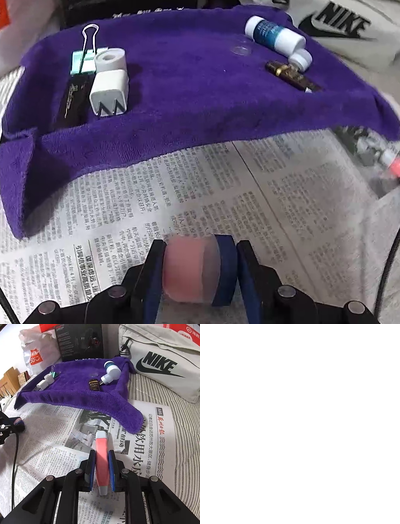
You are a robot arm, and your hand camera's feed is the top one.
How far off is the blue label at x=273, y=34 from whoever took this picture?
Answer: 255mm
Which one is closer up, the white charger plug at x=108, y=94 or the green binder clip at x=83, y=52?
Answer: the white charger plug
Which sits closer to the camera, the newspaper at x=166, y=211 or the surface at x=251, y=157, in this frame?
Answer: the newspaper at x=166, y=211
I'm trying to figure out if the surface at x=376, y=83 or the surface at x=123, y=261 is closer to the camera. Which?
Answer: the surface at x=123, y=261
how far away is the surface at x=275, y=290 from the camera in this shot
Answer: 74mm
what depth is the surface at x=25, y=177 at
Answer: 107mm
